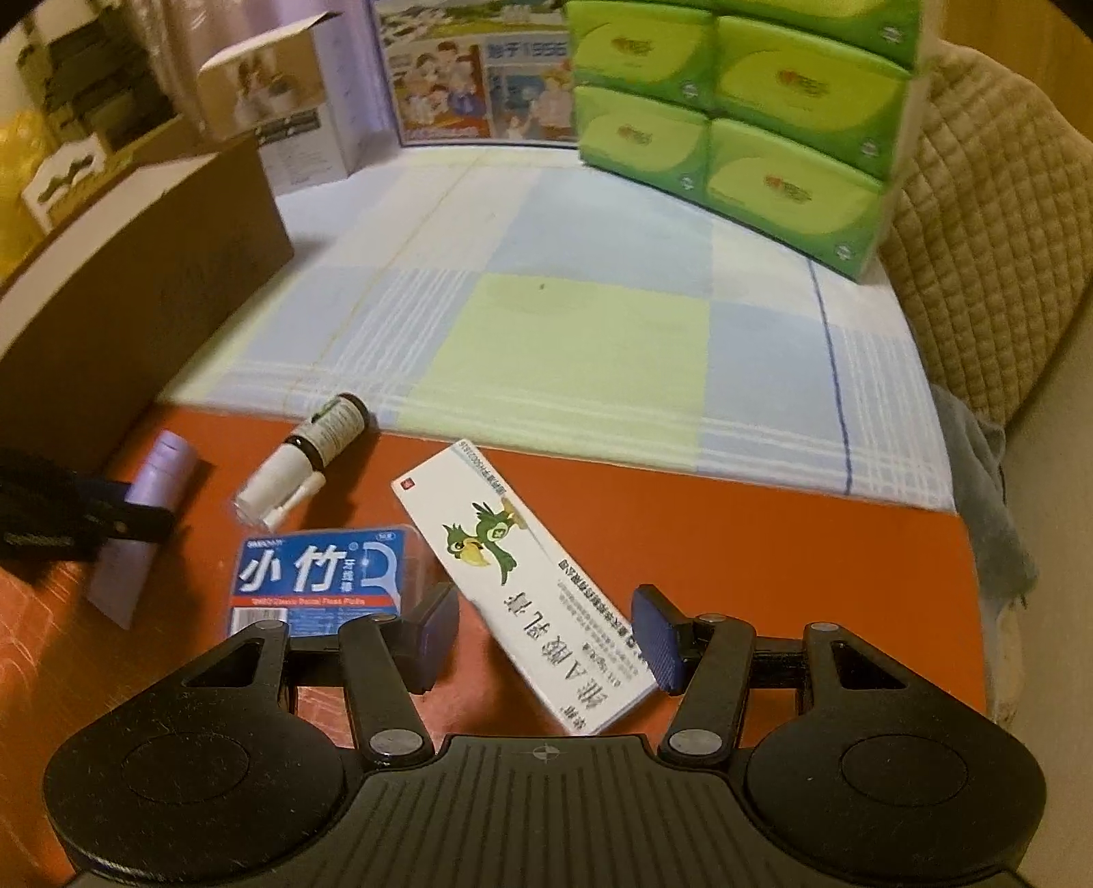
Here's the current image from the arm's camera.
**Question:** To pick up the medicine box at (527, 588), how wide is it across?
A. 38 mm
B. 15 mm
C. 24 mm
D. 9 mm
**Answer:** A.

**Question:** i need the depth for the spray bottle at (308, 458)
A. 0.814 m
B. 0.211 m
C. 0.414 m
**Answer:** B.

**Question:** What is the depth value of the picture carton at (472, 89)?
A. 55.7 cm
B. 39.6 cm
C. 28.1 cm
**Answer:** B.

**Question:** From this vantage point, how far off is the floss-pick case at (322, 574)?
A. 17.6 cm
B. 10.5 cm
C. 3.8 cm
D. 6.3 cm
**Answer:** A.

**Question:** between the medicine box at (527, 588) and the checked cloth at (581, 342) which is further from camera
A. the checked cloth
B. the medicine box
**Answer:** A.

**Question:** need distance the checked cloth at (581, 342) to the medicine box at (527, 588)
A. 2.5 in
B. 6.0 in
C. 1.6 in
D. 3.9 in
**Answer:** B.

